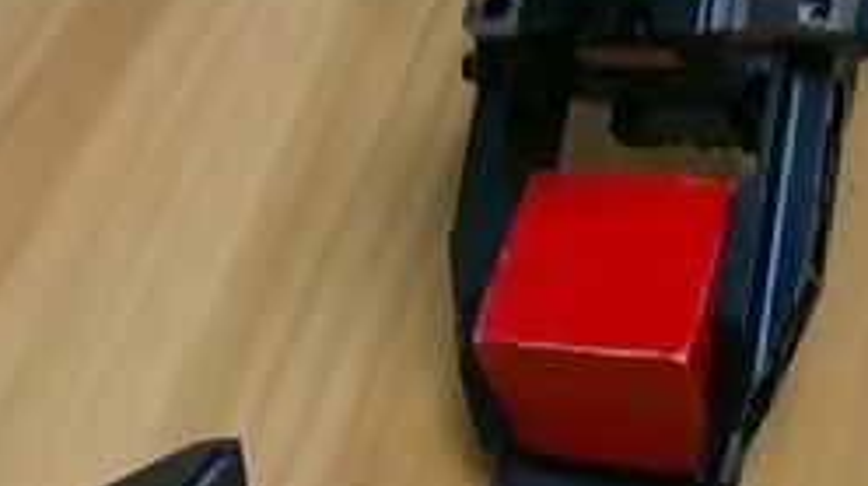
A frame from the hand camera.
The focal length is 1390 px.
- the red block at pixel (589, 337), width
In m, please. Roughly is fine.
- 0.04m.
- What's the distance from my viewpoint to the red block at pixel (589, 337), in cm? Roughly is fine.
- 25cm.
